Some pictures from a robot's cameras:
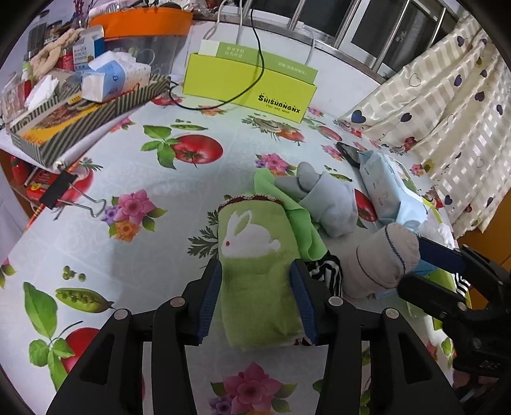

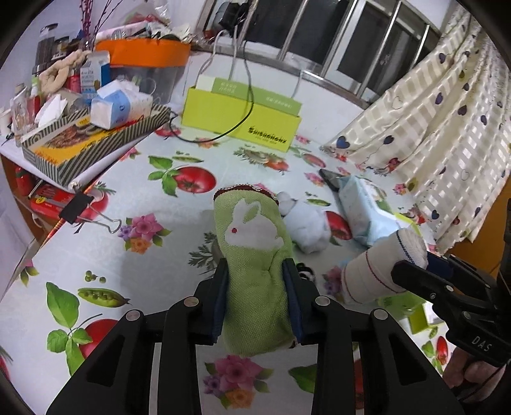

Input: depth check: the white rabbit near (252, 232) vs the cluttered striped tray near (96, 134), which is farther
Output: the cluttered striped tray
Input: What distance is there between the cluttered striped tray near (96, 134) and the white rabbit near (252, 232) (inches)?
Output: 15.9 in
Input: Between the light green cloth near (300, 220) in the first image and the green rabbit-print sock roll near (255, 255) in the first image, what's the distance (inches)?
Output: 1.9 in
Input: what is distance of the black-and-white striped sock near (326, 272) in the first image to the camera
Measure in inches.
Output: 5.6 in
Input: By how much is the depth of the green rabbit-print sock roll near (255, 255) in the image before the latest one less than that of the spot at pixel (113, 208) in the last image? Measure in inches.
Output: 2.7 in
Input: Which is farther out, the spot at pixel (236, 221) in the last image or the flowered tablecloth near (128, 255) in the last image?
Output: the flowered tablecloth near (128, 255) in the last image
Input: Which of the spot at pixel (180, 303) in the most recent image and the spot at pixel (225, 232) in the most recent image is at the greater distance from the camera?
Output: the spot at pixel (225, 232) in the most recent image
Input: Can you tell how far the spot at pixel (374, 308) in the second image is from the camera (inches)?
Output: 8.2 in
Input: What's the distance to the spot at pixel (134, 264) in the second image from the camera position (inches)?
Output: 6.4 in
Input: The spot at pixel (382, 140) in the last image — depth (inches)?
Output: 20.4 in
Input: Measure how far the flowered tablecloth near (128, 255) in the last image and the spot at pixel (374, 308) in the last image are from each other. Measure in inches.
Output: 12.0 in
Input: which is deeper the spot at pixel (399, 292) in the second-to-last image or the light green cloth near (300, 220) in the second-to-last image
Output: the light green cloth near (300, 220) in the second-to-last image
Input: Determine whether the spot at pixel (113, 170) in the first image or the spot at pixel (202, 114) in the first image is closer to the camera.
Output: the spot at pixel (113, 170) in the first image
